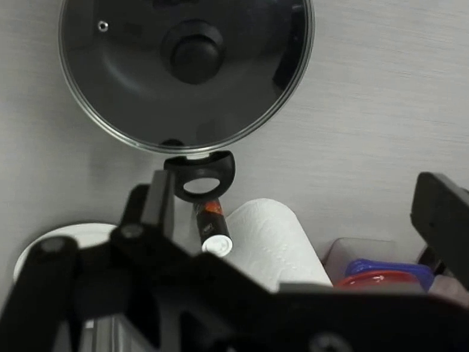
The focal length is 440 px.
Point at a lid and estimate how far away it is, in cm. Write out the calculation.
Location: (143, 88)
Endpoints: (58, 38), (313, 38)
Span in pixels = 313 - 58 = 255 px
True span ≈ 24.6 cm
Depth = focal length * true span / span in pixels = 440 * 24.6 / 255 = 42.4 cm
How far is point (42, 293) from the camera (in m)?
0.092
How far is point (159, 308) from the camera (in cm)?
10.0
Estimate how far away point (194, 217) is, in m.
0.696
